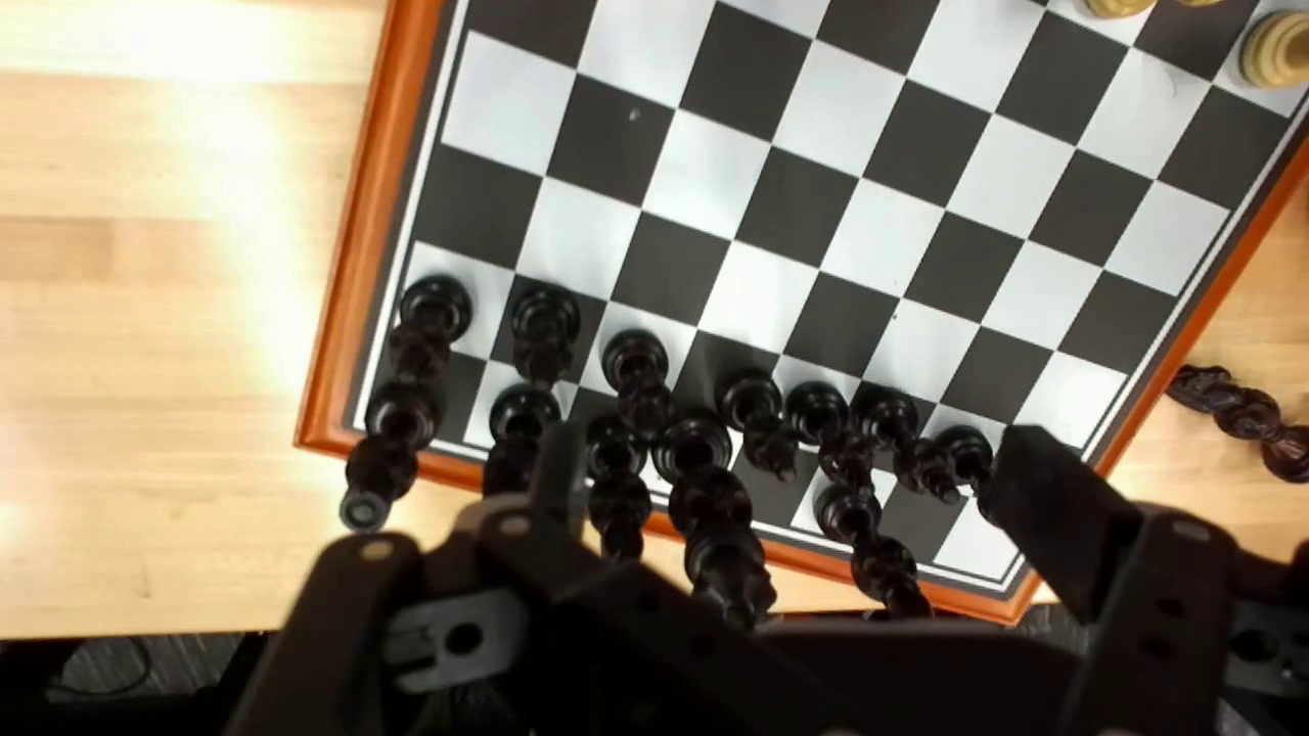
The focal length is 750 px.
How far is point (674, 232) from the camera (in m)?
0.301
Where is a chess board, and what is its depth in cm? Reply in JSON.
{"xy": [934, 197], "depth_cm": 30.6}
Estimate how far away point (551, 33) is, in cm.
26.8
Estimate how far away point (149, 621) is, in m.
0.368
